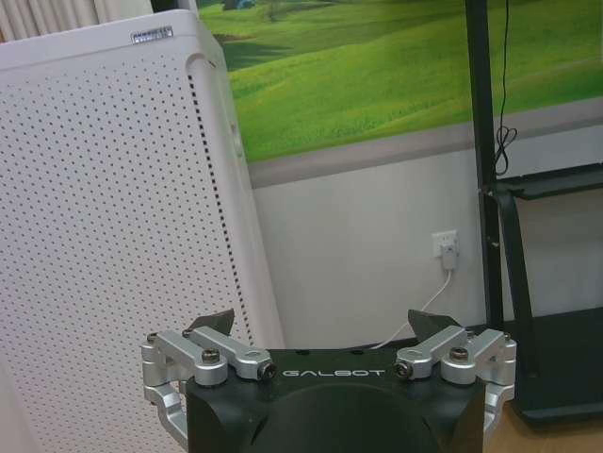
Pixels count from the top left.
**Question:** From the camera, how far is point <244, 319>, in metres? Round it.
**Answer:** 0.75 metres

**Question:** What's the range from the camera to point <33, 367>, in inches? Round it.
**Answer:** 31 inches

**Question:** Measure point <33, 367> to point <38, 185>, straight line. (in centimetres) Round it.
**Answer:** 39 centimetres

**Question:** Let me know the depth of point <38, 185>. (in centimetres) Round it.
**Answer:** 68 centimetres

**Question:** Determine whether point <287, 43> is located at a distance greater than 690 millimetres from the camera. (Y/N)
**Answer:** Y

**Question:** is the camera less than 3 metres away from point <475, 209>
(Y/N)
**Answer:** Y

